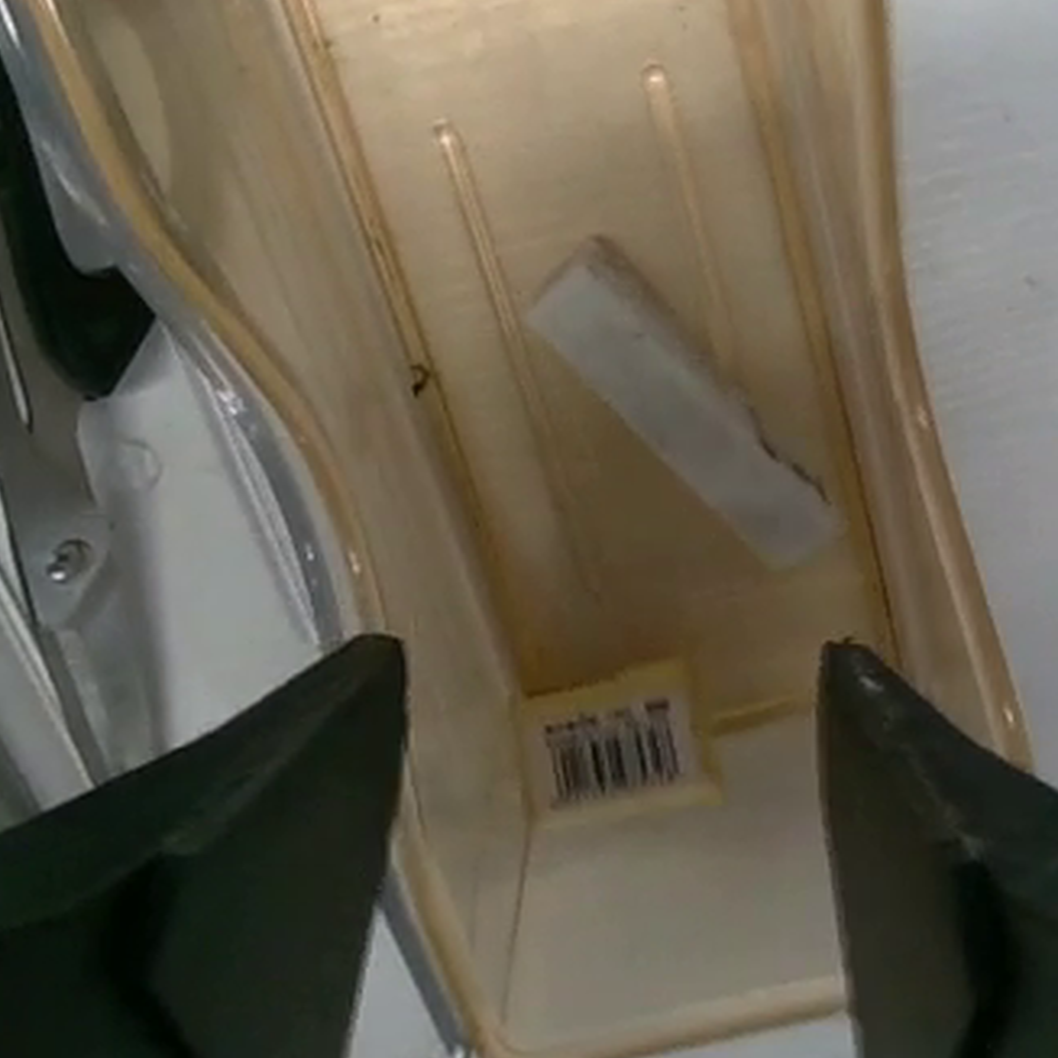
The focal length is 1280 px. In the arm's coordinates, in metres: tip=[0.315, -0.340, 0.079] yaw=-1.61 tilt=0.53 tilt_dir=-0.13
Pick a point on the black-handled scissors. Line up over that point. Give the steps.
Black-handled scissors: pixel (4, 338)
Spot straight below the gripper: (601, 495)
Error right in the image ≈ -0.080 m
Error up in the image ≈ 0.033 m
Image right, in the arm's axes = (cos(yaw), sin(yaw)) = (cos(-1.61), sin(-1.61)) = (-0.039, -0.999)
Image up, in the arm's axes = (-sin(yaw), cos(yaw)) = (0.999, -0.039)
Move = error right × image right + error up × image up = -0.080 × (-0.039, -0.999) + 0.033 × (0.999, -0.039) = (0.036, 0.079) m
Target = tip + move = (0.315, -0.340) + (0.036, 0.079) = (0.351, -0.261) m
Distance to move = √(0.036² + 0.079²) = 0.087 m
Lined up before the move (within 0.02 m)? 0.087 ≥ 0.02, so no
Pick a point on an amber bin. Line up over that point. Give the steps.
Amber bin: pixel (422, 14)
Spot straight below the gripper: (601, 495)
Error right in the image ≈ -0.024 m
Error up in the image ≈ 0.074 m
Image right, in the arm's axes = (cos(yaw), sin(yaw)) = (cos(-1.61), sin(-1.61)) = (-0.039, -0.999)
Image up, in the arm's axes = (-sin(yaw), cos(yaw)) = (0.999, -0.039)
Move = error right × image right + error up × image up = -0.024 × (-0.039, -0.999) + 0.074 × (0.999, -0.039) = (0.075, 0.021) m
Target = tip + move = (0.315, -0.340) + (0.075, 0.021) = (0.390, -0.319) m
Distance to move = √(0.075² + 0.021²) = 0.078 m
Lined up before the move (within 0.02 m)? 0.078 ≥ 0.02, so no
